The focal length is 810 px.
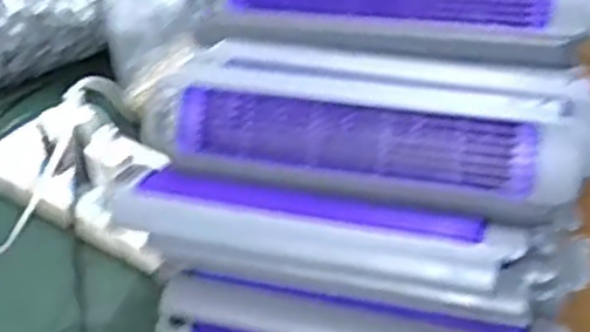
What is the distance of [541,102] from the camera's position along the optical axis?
1.786ft

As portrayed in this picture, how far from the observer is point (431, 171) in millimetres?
551

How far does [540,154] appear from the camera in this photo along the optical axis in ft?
1.73

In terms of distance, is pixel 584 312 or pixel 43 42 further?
pixel 584 312

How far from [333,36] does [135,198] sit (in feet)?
0.65

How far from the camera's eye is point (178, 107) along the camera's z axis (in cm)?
59.2

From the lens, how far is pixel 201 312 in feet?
1.99

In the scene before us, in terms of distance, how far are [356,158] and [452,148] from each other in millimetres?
67

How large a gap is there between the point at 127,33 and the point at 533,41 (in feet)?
1.36

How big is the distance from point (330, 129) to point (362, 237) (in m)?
0.08

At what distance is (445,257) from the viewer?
0.53 m

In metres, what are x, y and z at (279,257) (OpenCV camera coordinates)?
(-0.011, 0.065, 0.580)

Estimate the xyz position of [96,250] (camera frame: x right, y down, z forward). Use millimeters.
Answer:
(-174, 74, 709)

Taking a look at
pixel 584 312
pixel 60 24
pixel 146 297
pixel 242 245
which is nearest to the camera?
pixel 242 245

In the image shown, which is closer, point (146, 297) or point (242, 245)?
point (242, 245)

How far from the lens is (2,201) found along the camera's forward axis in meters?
0.77

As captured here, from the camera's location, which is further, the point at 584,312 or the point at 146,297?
the point at 584,312

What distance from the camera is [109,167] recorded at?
2.258ft

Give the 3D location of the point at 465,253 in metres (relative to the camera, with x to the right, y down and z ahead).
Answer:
(0.110, 0.057, 0.525)

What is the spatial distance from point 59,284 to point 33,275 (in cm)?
2.3

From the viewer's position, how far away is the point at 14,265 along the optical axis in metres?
0.70

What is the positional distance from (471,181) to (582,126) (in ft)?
0.26

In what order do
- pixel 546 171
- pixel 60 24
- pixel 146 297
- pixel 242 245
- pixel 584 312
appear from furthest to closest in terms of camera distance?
pixel 584 312 > pixel 60 24 > pixel 146 297 > pixel 242 245 > pixel 546 171
